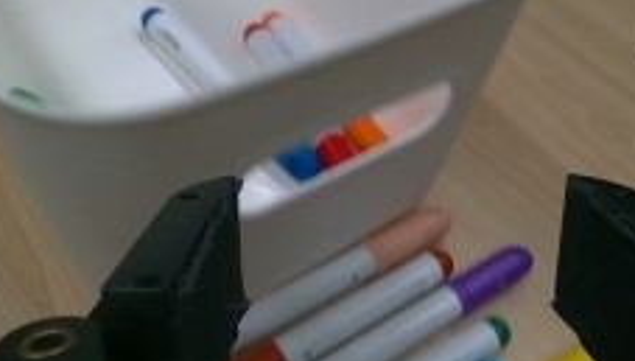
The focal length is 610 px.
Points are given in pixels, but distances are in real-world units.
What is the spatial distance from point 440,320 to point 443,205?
0.07m

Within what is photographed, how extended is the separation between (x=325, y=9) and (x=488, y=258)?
0.524ft

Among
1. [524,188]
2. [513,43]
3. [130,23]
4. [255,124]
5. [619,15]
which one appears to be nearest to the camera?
[255,124]

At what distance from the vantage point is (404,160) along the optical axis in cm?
22.2

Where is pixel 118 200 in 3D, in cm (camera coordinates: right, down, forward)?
(-4.7, 0.5, 14.7)

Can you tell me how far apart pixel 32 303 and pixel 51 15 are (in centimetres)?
16.8

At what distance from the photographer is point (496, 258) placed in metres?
0.27

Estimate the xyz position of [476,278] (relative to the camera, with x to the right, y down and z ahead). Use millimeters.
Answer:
(70, 43, 263)

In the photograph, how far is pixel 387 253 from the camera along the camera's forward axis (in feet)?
0.87

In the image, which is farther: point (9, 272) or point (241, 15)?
point (241, 15)

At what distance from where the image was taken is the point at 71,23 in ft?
1.11

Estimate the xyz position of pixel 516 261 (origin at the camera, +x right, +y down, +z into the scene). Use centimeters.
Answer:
(9.0, 3.6, 26.9)

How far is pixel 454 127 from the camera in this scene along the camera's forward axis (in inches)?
9.11

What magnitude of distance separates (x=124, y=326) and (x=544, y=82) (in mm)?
343

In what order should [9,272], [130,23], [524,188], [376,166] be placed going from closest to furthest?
[376,166] < [9,272] < [524,188] < [130,23]

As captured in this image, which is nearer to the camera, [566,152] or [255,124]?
[255,124]

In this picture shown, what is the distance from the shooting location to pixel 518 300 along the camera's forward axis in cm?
27.6

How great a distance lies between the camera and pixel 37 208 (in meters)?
0.28

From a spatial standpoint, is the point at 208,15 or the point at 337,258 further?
the point at 208,15

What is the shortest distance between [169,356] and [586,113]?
0.34 meters

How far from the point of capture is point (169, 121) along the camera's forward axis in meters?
0.13

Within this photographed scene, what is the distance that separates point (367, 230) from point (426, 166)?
0.132ft

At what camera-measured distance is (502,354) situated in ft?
0.85
